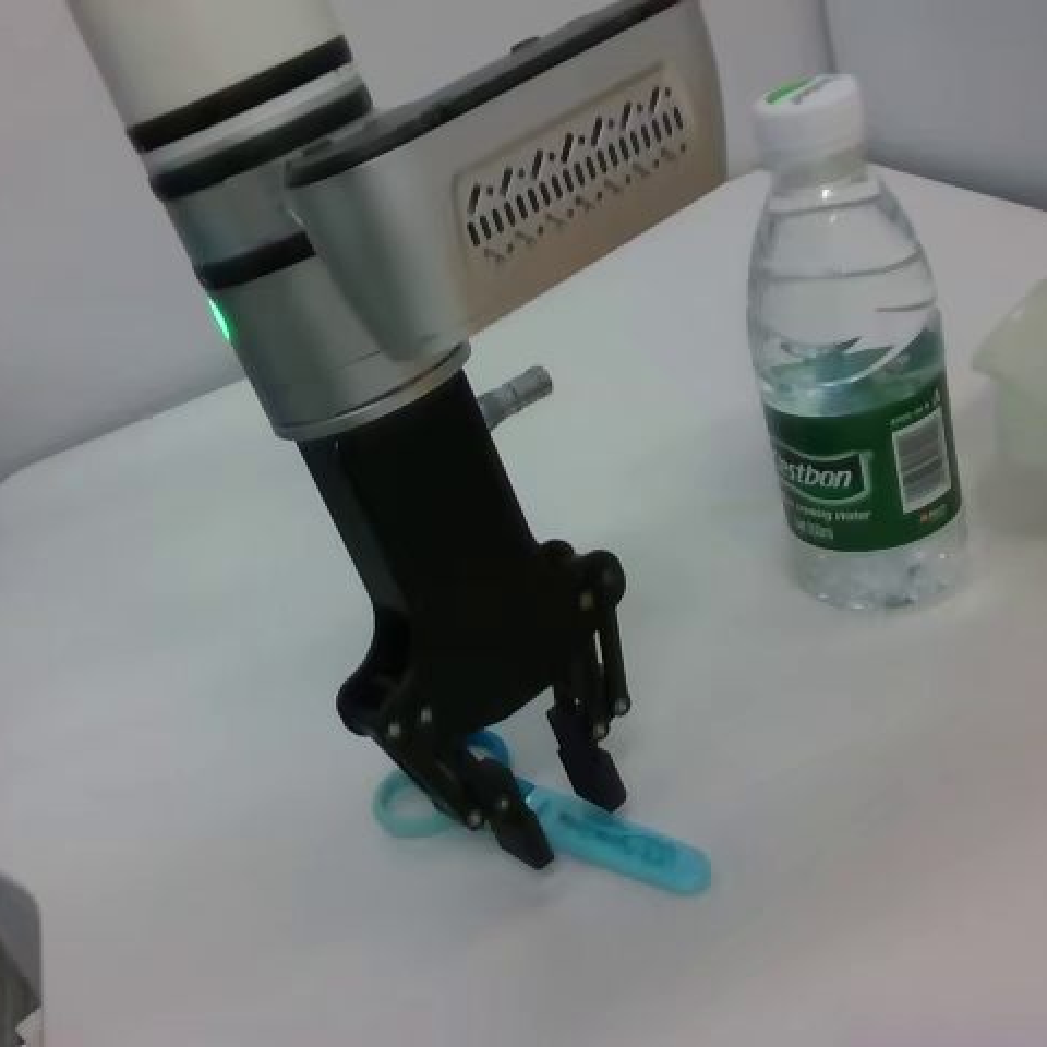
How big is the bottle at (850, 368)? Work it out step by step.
True size: about 17.9 cm
Edges: (805, 81), (888, 606)
Size in the image = sqrt((888 - 805)^2 + (606 - 81)^2) = 532 px
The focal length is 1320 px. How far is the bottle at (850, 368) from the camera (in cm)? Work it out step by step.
Depth = focal length * true size / size in the image = 1320 * 17.9 / 532 = 44.4 cm
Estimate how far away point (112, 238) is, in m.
0.829
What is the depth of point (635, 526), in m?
0.567
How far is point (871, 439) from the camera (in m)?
0.428
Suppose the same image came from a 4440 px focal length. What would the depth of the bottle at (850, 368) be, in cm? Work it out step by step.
Depth = focal length * true size / size in the image = 4440 * 17.9 / 532 = 149.4 cm
